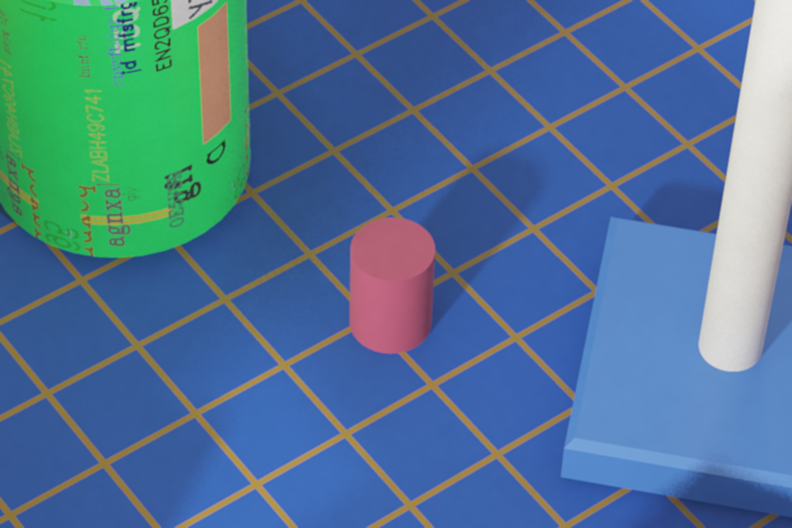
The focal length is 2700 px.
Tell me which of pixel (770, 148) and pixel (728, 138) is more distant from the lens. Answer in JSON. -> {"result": "pixel (728, 138)"}
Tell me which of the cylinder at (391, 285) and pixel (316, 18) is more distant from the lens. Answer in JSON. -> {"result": "pixel (316, 18)"}
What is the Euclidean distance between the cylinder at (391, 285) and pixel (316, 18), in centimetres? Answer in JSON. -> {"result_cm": 12.1}
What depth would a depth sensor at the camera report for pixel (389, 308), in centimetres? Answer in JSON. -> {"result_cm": 64.4}
